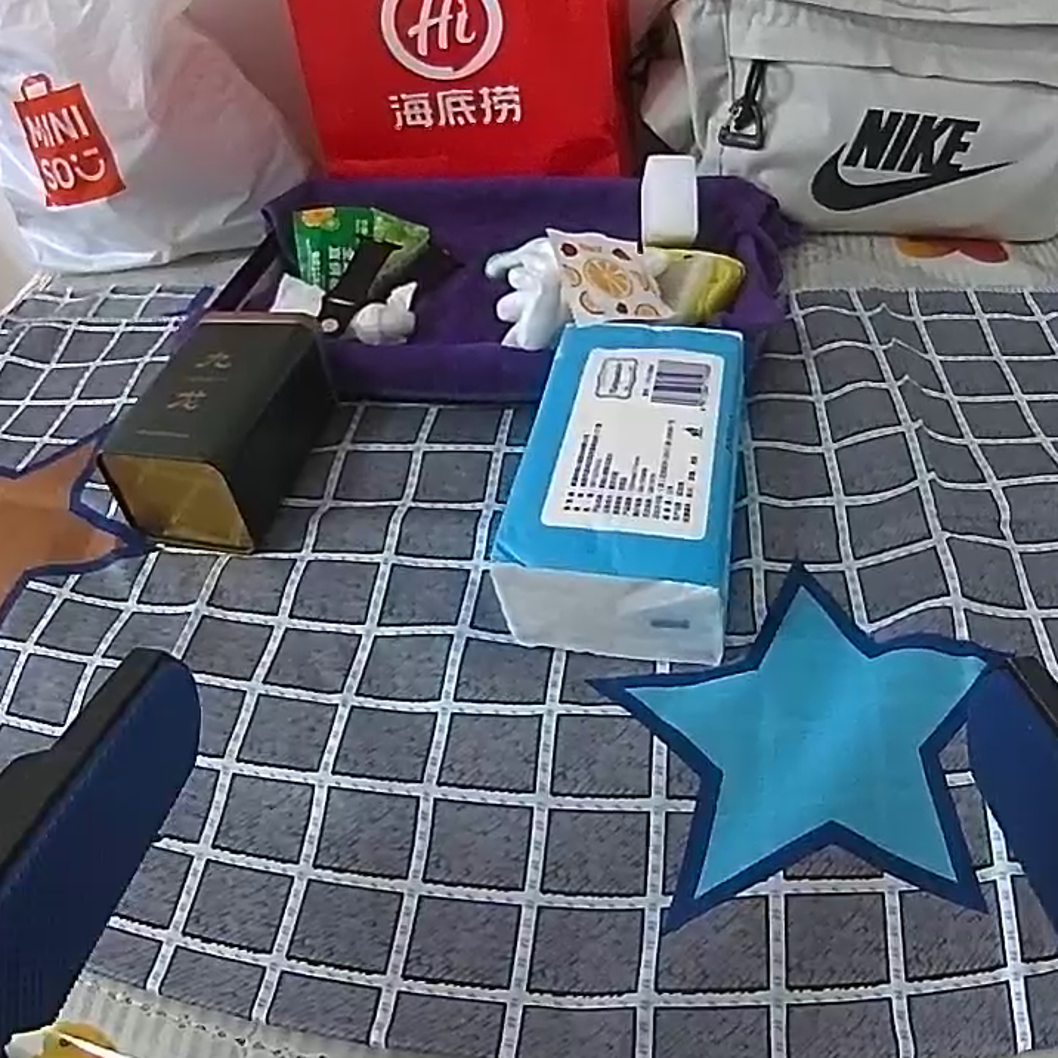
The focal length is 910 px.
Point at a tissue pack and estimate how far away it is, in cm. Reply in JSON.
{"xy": [611, 543], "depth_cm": 34.2}
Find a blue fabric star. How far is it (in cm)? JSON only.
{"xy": [807, 743], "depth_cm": 32.1}
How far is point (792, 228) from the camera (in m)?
0.62
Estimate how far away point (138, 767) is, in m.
0.09
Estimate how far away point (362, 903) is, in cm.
28.4
